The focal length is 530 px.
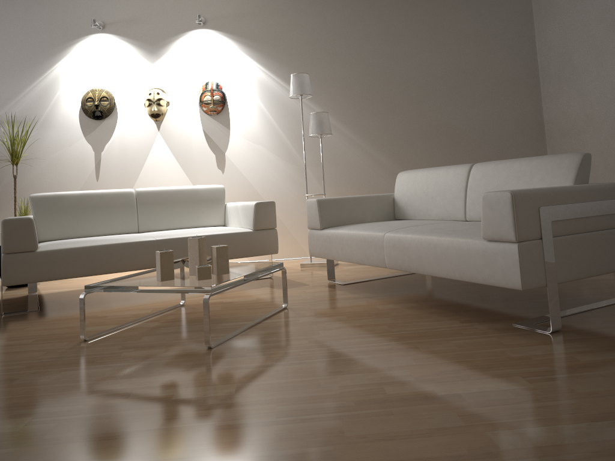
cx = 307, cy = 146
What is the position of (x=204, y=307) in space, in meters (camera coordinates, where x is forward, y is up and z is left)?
(2.19, -0.67, 0.43)

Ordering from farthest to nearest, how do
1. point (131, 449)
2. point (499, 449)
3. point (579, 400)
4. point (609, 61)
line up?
1. point (609, 61)
2. point (579, 400)
3. point (131, 449)
4. point (499, 449)

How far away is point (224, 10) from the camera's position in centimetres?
520

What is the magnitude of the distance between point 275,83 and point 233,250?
1999 mm

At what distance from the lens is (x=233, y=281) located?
7.85 feet

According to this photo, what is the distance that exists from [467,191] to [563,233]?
96 centimetres

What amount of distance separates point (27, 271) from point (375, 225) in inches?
82.1

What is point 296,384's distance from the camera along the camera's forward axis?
1715mm

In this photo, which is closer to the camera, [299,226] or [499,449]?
[499,449]

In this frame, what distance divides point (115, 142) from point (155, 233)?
166 cm

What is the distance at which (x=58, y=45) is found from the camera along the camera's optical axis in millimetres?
5086

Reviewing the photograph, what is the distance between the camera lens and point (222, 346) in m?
2.21

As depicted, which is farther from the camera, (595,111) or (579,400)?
(595,111)

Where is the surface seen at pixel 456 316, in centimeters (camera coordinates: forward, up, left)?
(248, -80, -70)

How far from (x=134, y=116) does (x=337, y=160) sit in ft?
6.60

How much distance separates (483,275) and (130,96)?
390 centimetres

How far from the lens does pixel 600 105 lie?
14.3ft

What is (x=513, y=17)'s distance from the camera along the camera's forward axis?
5.35m

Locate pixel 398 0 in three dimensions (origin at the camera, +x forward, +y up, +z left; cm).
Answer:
(531, 148, -92)

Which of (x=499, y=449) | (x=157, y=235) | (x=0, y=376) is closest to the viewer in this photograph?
(x=499, y=449)

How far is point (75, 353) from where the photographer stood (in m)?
2.23

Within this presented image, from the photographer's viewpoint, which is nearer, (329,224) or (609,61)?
(329,224)

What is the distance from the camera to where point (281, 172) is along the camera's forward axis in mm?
5086
